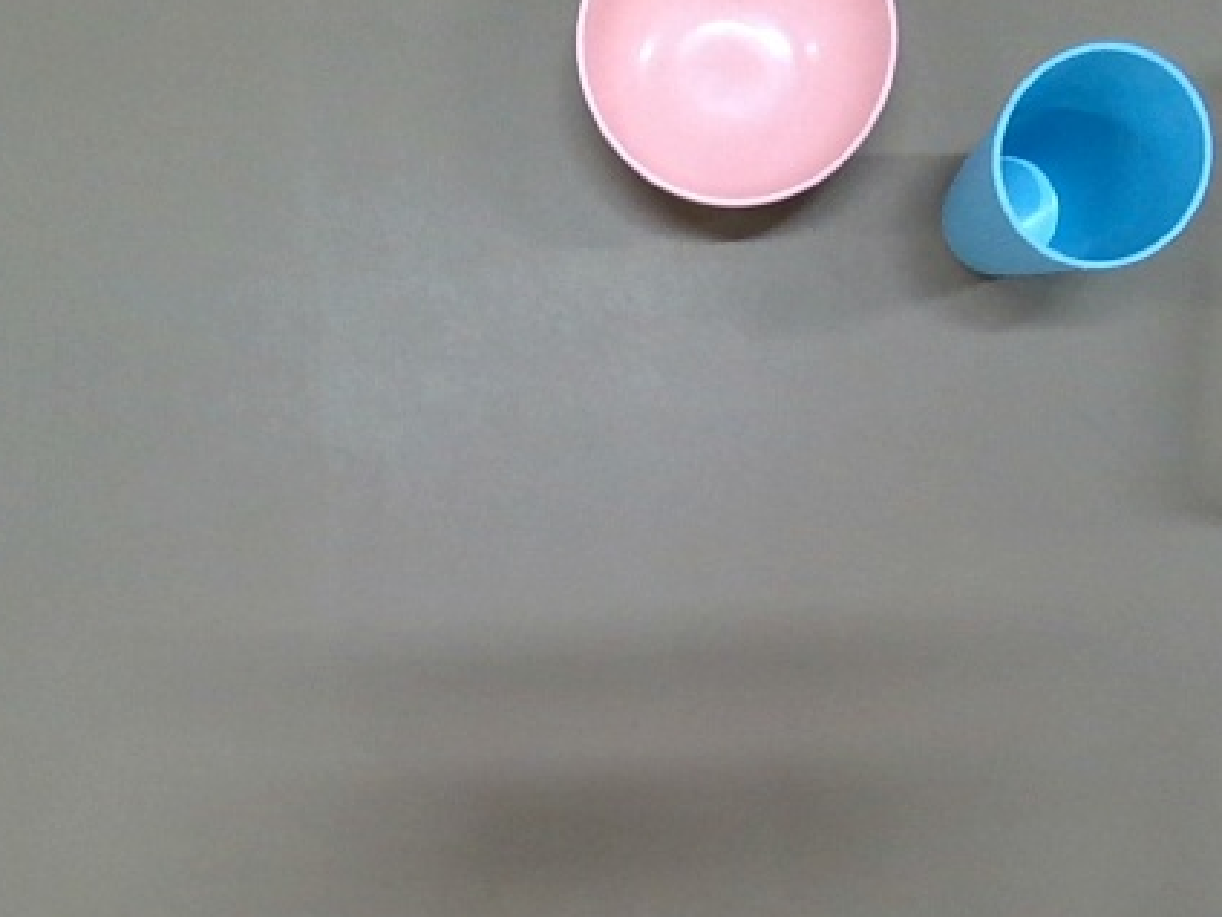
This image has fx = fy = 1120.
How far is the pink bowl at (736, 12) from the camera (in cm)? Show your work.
Physical size ≈ 13.5 cm
Edges: (577, 44), (894, 44)
Size in pixels = 894 − 577 = 317 px
Distance from the camera = focal length × physical size / size in pixels = 1120 × 13.5 / 317 = 47.7 cm
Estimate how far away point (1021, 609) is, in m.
0.546
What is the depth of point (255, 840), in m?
0.564
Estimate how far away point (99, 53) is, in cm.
52.4
